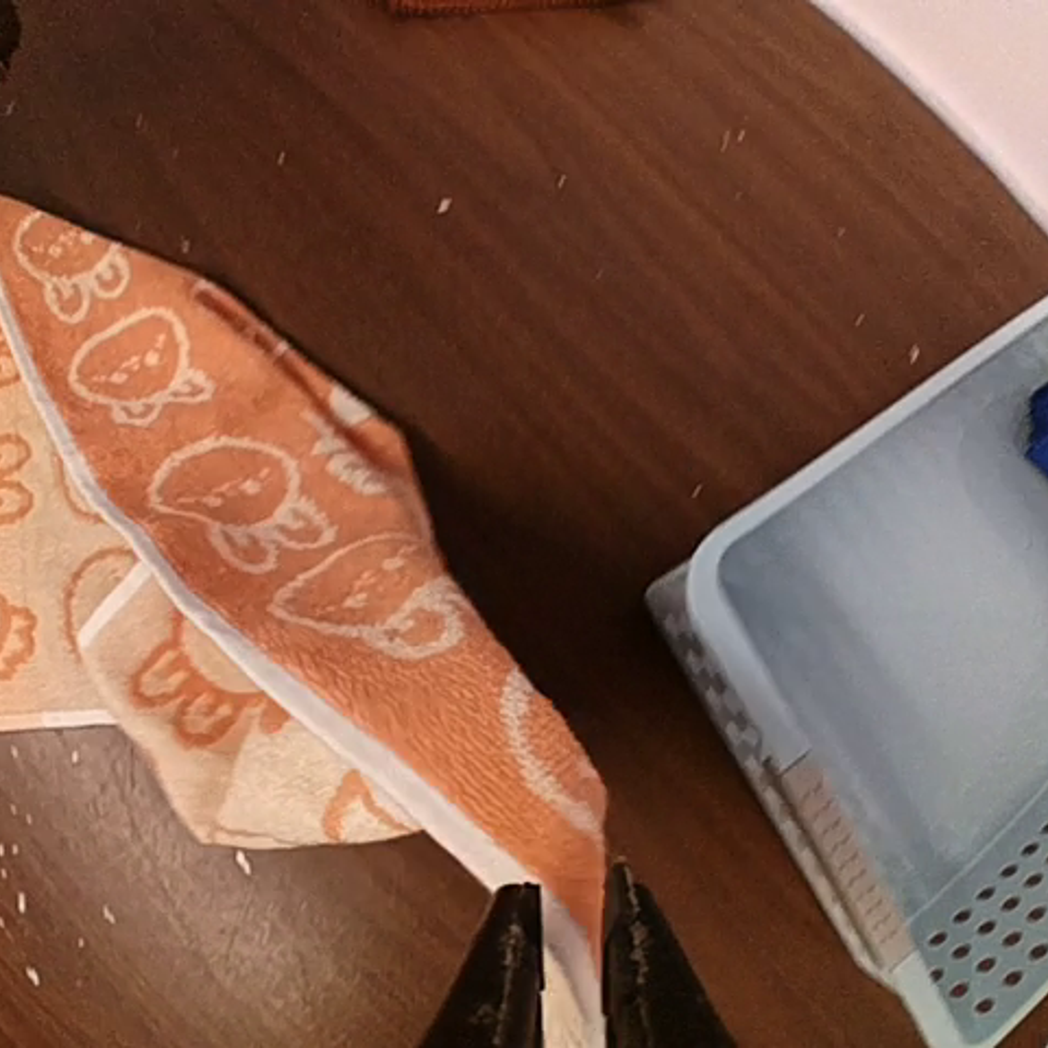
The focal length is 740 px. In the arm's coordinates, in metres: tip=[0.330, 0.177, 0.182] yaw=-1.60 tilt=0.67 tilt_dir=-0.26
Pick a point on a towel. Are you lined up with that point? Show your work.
Towel: pixel (143, 511)
Spot straight below the gripper: (491, 782)
Error right in the picture ≈ -0.126 m
Error up in the picture ≈ 0.090 m
Picture right, in the arm's axes = (cos(yaw), sin(yaw)) = (cos(-1.60), sin(-1.60)) = (-0.029, -1.000)
Picture up, in the arm's axes = (-sin(yaw), cos(yaw)) = (1.000, -0.029)
Move = error right · picture right + error up · picture up = -0.126 · (-0.029, -1.000) + 0.090 · (1.000, -0.029) = (0.094, 0.123) m
Target = tip + move = (0.330, 0.177) + (0.094, 0.123) = (0.424, 0.300) m
Distance to move = √(0.094² + 0.123²) = 0.155 m
Lined up (within 0.02 m)? 0.155 ≥ 0.02, so no
